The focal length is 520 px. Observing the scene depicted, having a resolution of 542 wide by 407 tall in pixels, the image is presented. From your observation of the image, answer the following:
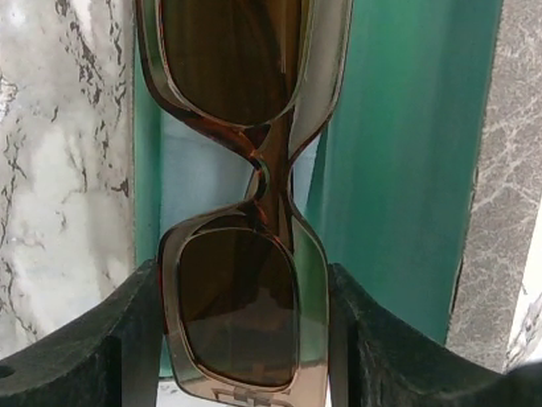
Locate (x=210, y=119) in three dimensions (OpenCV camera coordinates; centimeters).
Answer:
(-1.3, -1.8, 11.3)

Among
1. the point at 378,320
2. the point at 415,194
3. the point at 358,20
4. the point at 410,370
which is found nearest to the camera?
the point at 410,370

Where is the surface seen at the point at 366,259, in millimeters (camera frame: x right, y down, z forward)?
(28, 16, 149)

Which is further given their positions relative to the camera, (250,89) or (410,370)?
(250,89)

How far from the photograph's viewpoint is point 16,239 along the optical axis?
15.9cm

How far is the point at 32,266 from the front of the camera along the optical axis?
163mm

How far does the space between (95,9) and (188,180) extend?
54 millimetres

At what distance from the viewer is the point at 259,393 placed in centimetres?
14.2

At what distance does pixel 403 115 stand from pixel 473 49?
31 mm

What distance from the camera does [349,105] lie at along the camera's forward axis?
0.500 feet

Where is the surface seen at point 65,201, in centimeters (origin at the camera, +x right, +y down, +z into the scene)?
(-6.3, -0.1, 15.9)

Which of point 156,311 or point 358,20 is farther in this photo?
point 358,20

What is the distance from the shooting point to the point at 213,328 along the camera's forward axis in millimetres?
137

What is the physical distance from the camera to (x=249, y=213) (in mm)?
123

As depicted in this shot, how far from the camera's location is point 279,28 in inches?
4.27

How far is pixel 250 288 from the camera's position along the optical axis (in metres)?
0.13

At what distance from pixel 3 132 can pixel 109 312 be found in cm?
7.6

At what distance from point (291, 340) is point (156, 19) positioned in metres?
0.08

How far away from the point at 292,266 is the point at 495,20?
0.07 metres

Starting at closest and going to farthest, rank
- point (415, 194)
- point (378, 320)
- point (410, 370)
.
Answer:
point (410, 370)
point (378, 320)
point (415, 194)

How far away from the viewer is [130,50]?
15.0 centimetres

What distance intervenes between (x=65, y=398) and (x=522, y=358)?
22.4 centimetres
